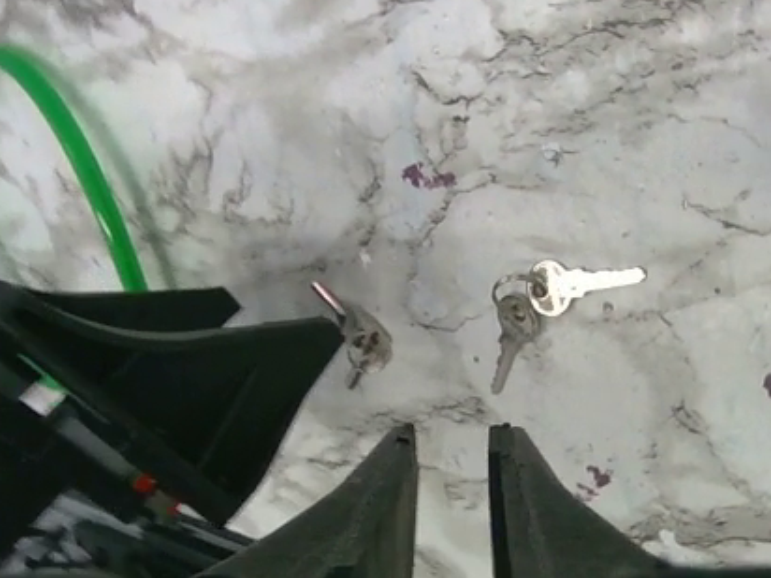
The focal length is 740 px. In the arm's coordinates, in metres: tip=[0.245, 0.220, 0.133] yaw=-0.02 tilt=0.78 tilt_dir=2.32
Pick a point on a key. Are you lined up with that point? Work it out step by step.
Key: pixel (558, 285)
Going straight down, the gripper lands at: (675, 303)
Gap right in the picture ≈ -0.042 m
Gap up in the picture ≈ 0.001 m
Picture right, in the arm's axes = (cos(yaw), sin(yaw)) = (cos(-0.02), sin(-0.02)) = (1.000, -0.020)
Picture up, in the arm's axes = (-sin(yaw), cos(yaw)) = (0.020, 1.000)
Move = gap right · picture right + gap up · picture up = -0.042 · (1.000, -0.020) + 0.001 · (0.020, 1.000) = (-0.042, 0.002) m
New position = tip + move = (0.245, 0.220) + (-0.042, 0.002) = (0.203, 0.222) m
Length of the move = √((-0.042)² + 0.002²) = 0.042 m
Lined up (within 0.02 m)? 0.042 ≥ 0.02, so no
